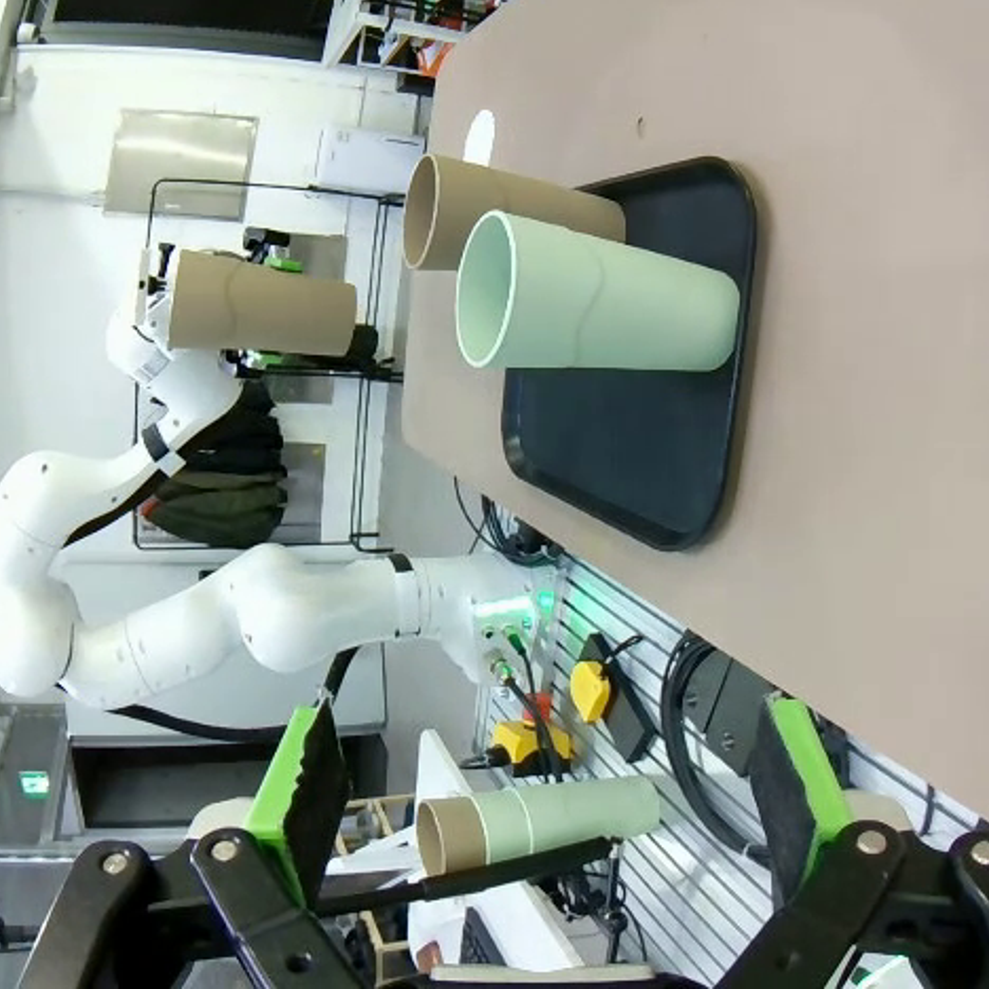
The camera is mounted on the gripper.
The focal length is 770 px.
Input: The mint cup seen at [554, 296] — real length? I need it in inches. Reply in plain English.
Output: 6.7 in or so.
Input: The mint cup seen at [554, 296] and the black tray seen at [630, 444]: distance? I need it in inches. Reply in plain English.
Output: Somewhere around 8.0 in.
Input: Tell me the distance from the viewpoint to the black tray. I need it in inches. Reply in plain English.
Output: The camera is 22.3 in from the black tray.
